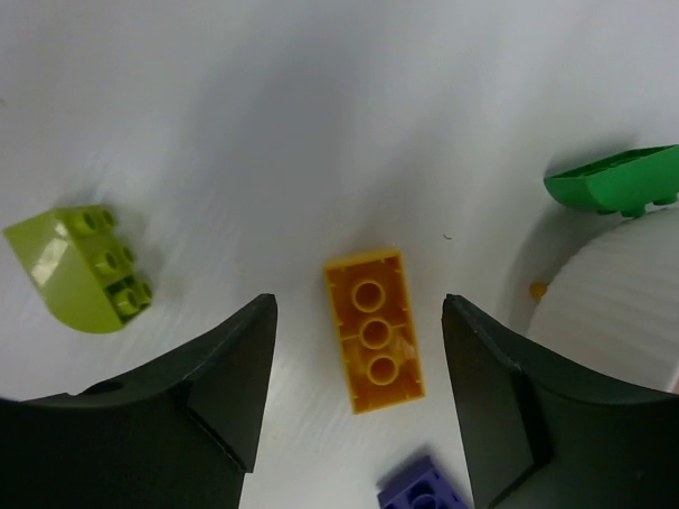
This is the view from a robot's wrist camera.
Operator: When shrinking the frame from the right edge only, which survives the crop longest, the purple brick @ (421, 487) or the small green brick @ (68, 251)?
Options: the small green brick | the purple brick
Robot: the small green brick
Operator: Suppose the small green brick @ (68, 251) is to be moved into the purple brick @ (421, 487)'s column of the photo. Is the needed shift toward the right?
Options: no | yes
Robot: yes
